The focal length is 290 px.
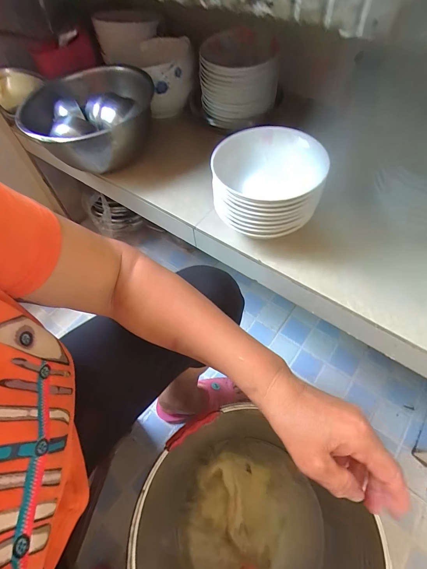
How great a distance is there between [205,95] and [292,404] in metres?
0.673

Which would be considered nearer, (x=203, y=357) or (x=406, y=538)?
(x=203, y=357)

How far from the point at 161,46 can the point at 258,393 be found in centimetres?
80.2

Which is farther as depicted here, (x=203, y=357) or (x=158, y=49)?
(x=158, y=49)

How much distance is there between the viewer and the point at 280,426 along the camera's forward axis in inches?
9.75

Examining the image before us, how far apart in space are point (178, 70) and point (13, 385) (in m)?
0.705

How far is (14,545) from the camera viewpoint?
0.669 feet

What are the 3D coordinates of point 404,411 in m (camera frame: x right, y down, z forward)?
(0.475, 0.316, 0.718)

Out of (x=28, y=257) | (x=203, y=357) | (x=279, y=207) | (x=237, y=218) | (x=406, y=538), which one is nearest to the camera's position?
(x=28, y=257)

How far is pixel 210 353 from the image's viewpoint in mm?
292

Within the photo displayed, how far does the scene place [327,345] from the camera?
32.66 inches

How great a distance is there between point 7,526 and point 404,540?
2.459 ft

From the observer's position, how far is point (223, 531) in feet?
1.710

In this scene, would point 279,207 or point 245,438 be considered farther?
point 245,438

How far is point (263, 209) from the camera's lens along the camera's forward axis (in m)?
0.420

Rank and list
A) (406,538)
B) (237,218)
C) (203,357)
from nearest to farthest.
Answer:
1. (203,357)
2. (237,218)
3. (406,538)

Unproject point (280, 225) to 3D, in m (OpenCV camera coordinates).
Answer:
(0.105, -0.093, 0.453)

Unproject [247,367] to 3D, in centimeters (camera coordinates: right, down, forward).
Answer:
(3.3, 7.8, 27.2)

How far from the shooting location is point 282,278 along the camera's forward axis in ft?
1.634

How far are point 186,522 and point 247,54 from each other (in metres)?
1.007

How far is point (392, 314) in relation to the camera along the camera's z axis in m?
0.433

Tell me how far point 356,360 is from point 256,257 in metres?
0.509

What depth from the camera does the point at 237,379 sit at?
279mm
